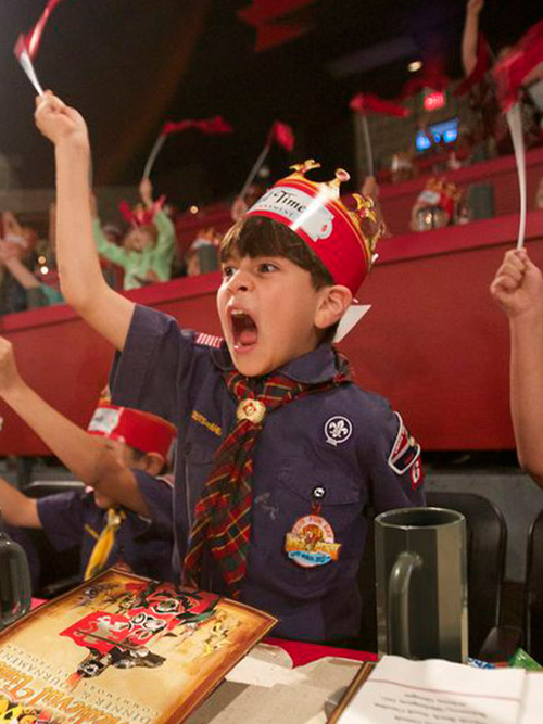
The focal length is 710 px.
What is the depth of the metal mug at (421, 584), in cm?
67.4
